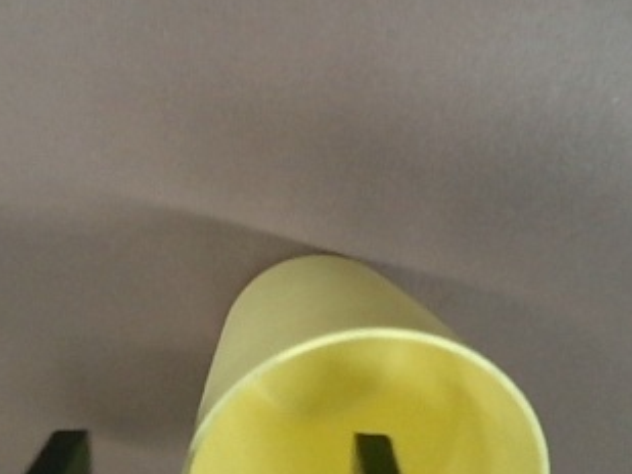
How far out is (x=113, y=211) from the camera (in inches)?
8.82

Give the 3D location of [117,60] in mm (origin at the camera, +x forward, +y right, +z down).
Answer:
(213, -55, -49)

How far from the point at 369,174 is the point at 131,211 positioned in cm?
6.9

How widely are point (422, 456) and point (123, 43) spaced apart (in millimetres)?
138

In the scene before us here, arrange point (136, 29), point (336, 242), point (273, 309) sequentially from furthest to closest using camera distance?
point (336, 242) → point (136, 29) → point (273, 309)

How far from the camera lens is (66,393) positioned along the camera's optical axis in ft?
0.78

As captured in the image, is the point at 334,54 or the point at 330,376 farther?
the point at 330,376

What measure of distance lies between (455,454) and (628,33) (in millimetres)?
128

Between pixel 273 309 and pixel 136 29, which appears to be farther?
pixel 136 29

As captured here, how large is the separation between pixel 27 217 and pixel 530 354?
0.519ft

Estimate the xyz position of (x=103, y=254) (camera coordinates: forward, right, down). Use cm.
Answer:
(22.7, -6.2, 0.5)

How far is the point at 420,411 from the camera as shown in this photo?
0.746 feet

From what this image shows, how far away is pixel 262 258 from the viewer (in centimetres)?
23.4

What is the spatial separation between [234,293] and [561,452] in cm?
12.0

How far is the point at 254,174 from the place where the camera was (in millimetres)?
226

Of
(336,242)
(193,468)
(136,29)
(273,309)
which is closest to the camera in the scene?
(193,468)

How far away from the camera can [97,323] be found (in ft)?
0.76

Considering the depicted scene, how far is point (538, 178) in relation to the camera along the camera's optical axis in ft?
0.78

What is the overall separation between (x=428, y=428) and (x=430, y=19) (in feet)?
0.37

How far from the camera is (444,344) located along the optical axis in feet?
0.51

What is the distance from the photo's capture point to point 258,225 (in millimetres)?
231

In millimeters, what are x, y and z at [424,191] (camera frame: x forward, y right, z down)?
(234, 31, -14)

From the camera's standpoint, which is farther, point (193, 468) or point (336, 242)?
point (336, 242)
